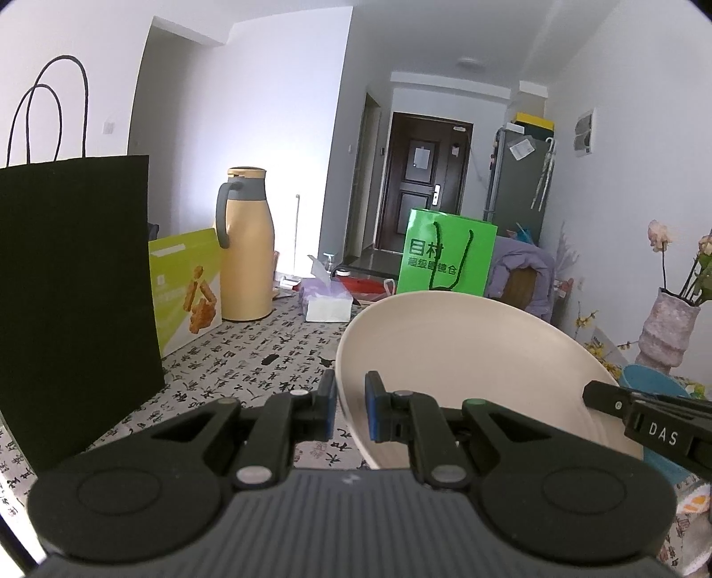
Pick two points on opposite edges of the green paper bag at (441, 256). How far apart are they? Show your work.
Physical span ≈ 18.0 cm
Endpoints: (404, 249), (489, 265)
Span in the image = sqrt((489 - 404)^2 + (265 - 249)^2) = 86 px
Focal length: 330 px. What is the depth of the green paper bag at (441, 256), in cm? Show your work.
Distance = focal length * physical span / span in the image = 330 * 18.0 / 86 = 69.1 cm
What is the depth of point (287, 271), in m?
3.373
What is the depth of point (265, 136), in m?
2.965
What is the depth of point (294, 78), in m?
2.699
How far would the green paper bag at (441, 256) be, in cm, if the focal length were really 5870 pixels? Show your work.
Distance = focal length * physical span / span in the image = 5870 * 18.0 / 86 = 1228.6 cm
